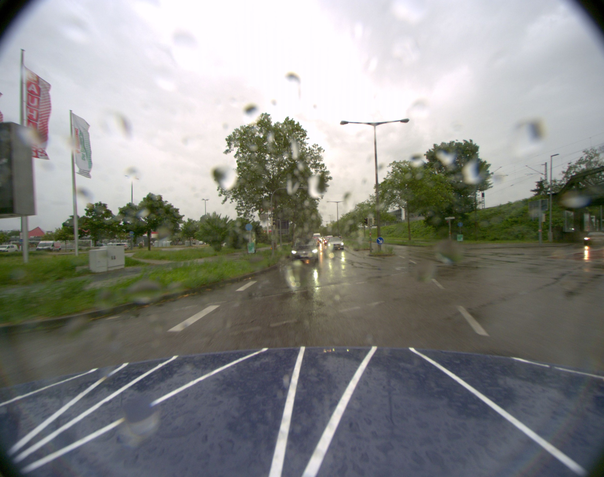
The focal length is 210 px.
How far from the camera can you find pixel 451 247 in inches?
960

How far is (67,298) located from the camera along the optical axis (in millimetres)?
5413

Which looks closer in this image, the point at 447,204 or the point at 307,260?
the point at 307,260

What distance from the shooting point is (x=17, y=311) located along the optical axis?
179 inches

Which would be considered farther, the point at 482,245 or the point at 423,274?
the point at 482,245

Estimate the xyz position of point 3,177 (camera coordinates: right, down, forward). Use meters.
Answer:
(-9.04, -1.91, 6.40)

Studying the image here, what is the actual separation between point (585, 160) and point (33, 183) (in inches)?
3407

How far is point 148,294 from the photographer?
6.05m

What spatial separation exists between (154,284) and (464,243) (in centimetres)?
3374

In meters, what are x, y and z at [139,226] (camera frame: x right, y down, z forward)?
(-17.80, -1.58, 23.12)

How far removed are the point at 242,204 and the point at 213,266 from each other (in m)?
10.9

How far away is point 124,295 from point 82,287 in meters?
1.38

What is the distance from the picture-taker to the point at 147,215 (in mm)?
23396

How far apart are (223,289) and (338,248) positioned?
59.2 ft

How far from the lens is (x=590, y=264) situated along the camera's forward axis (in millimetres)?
9990

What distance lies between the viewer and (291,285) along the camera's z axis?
7.52 m

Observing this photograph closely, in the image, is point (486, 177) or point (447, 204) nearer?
point (447, 204)

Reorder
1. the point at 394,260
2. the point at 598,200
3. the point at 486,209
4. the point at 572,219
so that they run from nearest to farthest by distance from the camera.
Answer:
the point at 394,260 → the point at 598,200 → the point at 572,219 → the point at 486,209

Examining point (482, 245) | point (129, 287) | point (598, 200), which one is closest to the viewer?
point (129, 287)

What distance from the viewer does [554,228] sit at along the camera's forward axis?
86.7ft

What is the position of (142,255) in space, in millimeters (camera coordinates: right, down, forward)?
(-14515, 1305, 19217)

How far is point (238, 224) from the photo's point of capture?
32.1m

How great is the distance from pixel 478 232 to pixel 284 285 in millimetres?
38644
